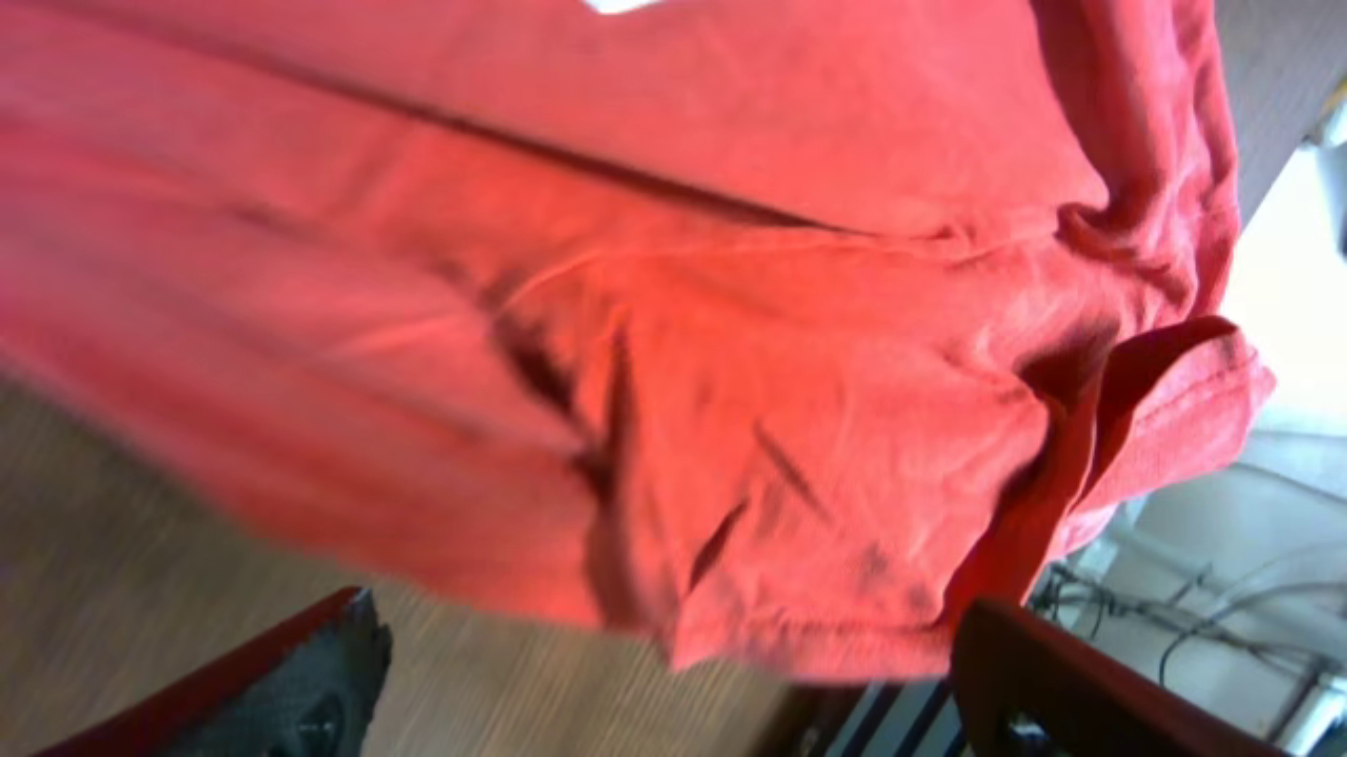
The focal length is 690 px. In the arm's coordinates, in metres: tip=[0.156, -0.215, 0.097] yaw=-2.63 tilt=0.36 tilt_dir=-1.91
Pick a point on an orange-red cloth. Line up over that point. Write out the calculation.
Orange-red cloth: pixel (661, 318)
Where the gripper would land: (601, 494)
Offset right in the image ~ 0.012 m
Offset up in the image ~ 0.037 m
Image right, in the arm's axes = (cos(yaw), sin(yaw)) = (cos(-2.63), sin(-2.63)) = (-0.872, -0.490)
Image up, in the arm's axes = (-sin(yaw), cos(yaw)) = (0.490, -0.872)
Move = offset right * image right + offset up * image up = 0.012 * (-0.872, -0.490) + 0.037 * (0.490, -0.872) = (0.008, -0.038) m
New position = tip + move = (0.156, -0.215) + (0.008, -0.038) = (0.164, -0.253) m
Length of the move = sqrt(0.008**2 + (-0.038)**2) = 0.039 m
Lined up already (within 0.02 m)? 0.039 >= 0.02, so no
